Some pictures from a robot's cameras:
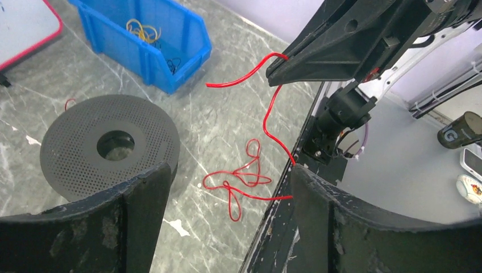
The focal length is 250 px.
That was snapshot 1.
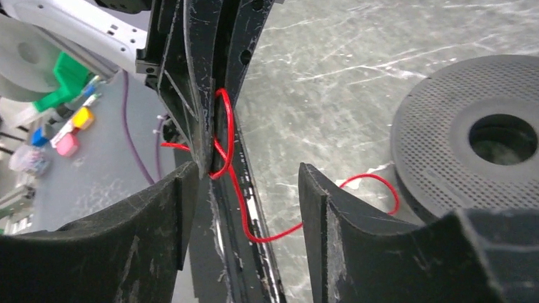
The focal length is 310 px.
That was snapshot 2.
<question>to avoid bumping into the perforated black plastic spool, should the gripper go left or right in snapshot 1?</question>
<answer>right</answer>
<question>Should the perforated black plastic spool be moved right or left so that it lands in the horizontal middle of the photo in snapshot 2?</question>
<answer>left</answer>
